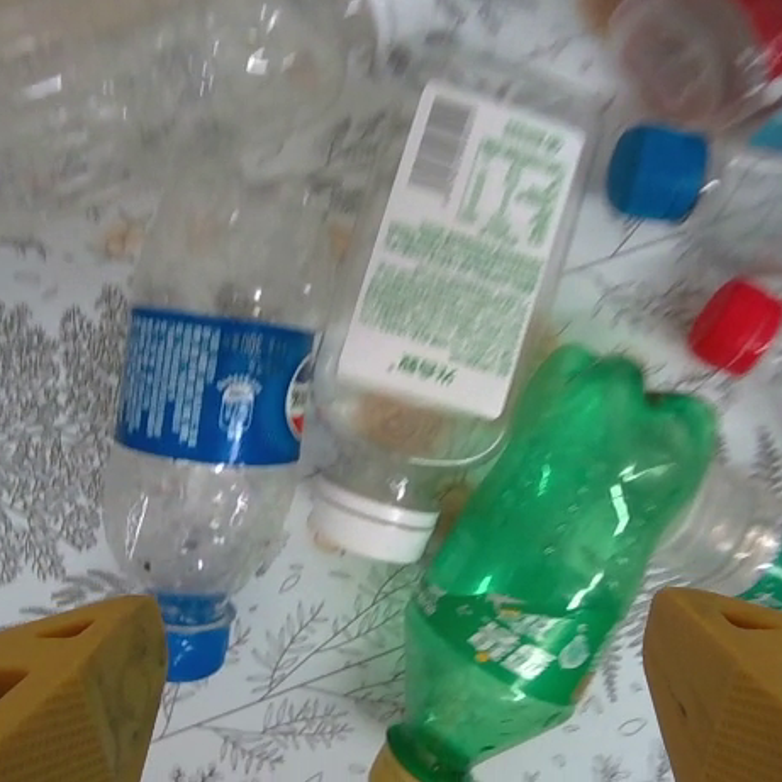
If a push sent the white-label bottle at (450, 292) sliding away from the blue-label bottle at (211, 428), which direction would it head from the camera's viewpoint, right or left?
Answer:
right
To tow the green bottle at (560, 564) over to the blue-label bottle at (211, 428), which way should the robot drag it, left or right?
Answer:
left
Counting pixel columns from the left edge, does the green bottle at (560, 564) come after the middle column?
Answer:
yes
